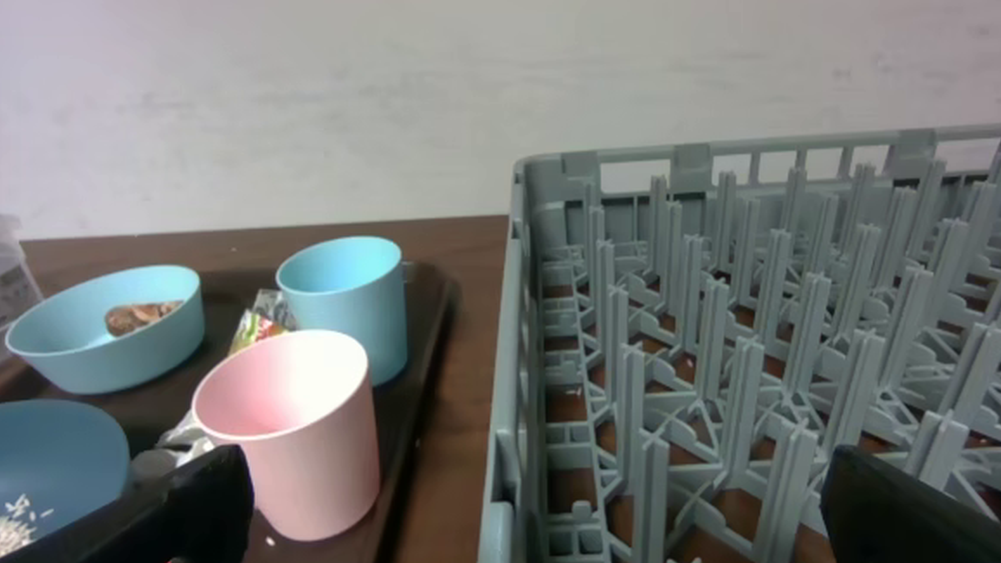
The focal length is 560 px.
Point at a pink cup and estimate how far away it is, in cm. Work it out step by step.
Position in the image: (281, 402)
Opposite edges: (253, 345), (367, 510)
Size in the image = sqrt((367 - 253)**2 + (510 - 345)**2) = 201 px
Real size ~ 10.0 cm
Depth = focal length * real size / size in the image = 560 * 10.0 / 201 = 27.9 cm
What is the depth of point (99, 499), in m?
0.293
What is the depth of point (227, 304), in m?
0.489
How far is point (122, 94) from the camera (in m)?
0.578
